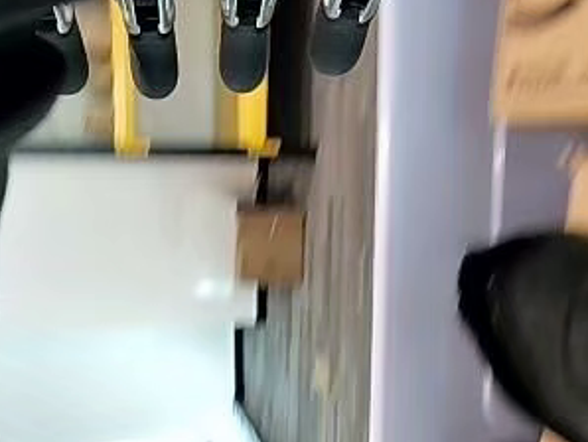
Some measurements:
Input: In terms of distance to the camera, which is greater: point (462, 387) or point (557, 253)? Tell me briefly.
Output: The more distant is point (462, 387).
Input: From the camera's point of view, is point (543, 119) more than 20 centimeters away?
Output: yes
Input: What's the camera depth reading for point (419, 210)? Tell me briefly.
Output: 44.9 centimeters.
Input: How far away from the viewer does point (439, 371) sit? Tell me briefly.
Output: Point (439, 371) sits about 47.9 centimeters away.
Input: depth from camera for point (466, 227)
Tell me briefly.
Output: Maybe 45.8 centimeters.
